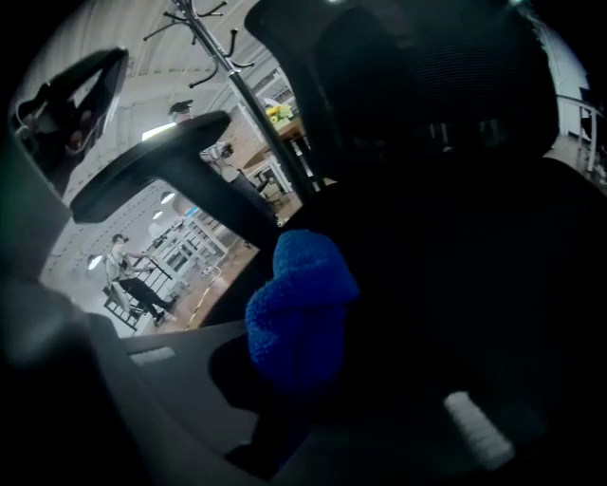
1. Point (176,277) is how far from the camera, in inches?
about 73.0 inches
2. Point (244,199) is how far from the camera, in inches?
about 8.2 inches
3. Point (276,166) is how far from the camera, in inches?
about 95.2 inches
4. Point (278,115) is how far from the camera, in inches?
about 21.7 inches
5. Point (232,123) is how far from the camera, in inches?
about 94.3 inches
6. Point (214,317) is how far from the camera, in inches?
about 5.7 inches
